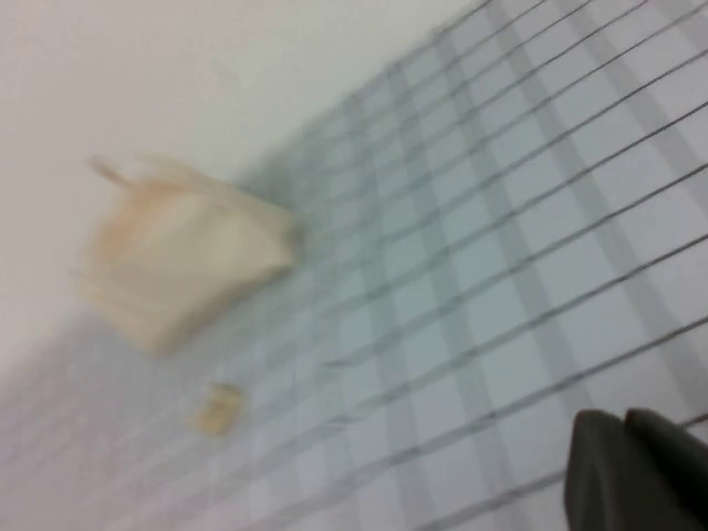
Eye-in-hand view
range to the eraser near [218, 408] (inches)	19.7
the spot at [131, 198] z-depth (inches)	23.4
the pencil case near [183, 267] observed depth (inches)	22.3
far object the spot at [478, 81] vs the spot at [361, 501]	spot at [478, 81]
